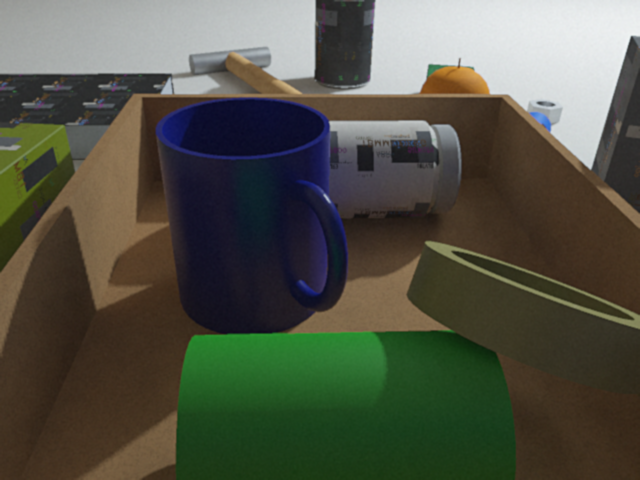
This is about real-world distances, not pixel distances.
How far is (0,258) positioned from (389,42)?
758 mm

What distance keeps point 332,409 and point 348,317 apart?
0.142 m

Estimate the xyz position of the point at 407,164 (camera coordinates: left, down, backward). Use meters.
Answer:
(-0.059, -0.051, -0.382)

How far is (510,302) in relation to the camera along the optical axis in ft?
0.638

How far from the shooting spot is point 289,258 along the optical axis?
29.3 cm

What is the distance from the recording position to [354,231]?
410 millimetres

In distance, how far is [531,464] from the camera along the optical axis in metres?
0.245

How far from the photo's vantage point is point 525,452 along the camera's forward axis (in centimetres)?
25.0

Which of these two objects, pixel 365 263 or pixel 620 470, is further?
pixel 365 263

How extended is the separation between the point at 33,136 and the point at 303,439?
301 mm

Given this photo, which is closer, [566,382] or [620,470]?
[620,470]

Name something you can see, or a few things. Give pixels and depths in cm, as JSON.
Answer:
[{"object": "mug", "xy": [252, 213], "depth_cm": 27.1}]

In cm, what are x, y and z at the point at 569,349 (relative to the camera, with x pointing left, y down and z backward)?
(-8.4, 3.7, -19.0)

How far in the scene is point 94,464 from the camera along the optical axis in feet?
0.791

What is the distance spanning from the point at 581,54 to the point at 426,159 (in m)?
0.655

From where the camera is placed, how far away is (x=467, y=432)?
0.186 meters

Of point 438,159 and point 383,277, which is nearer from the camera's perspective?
point 383,277

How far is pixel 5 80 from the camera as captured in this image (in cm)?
60.8
